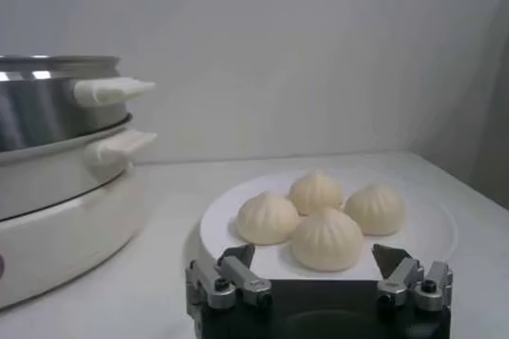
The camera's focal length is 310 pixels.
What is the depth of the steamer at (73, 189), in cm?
31.4
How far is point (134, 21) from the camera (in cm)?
58.9
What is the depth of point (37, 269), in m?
0.296
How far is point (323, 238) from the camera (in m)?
0.316
